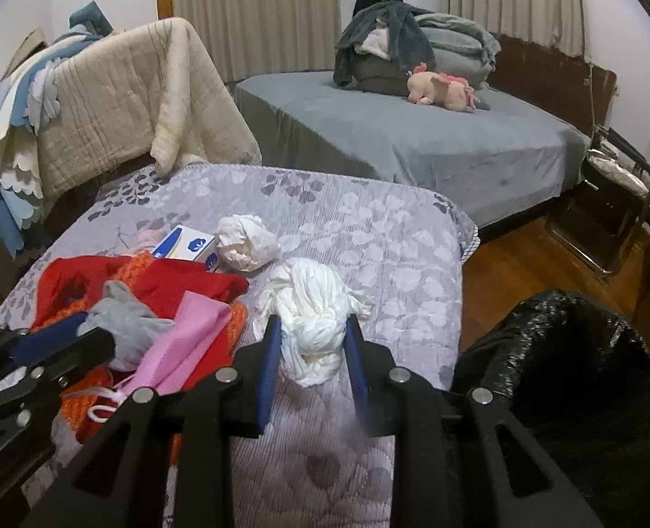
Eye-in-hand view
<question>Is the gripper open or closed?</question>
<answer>The gripper is open, with a gap between its jaws.</answer>
<question>Is the blanket-draped chair near [130, 96] or the crumpled white paper wad near [311, 304] the nearer one? Reply in plain English.</question>
<answer>Of the blanket-draped chair near [130, 96] and the crumpled white paper wad near [311, 304], nearest the camera position is the crumpled white paper wad.</answer>
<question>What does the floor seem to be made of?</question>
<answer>The floor seems to be made of wood.</answer>
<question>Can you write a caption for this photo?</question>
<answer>A gripper reaches toward a crumpled white bundle on a floral-covered surface in a bedroom.</answer>
<question>How far into the scene is point [224, 289], counting from the camera? Reply in plain English.</question>
<answer>Point [224, 289] appears at a camera distance of 19.1 centimetres.</answer>
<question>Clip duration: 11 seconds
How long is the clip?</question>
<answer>11 seconds</answer>
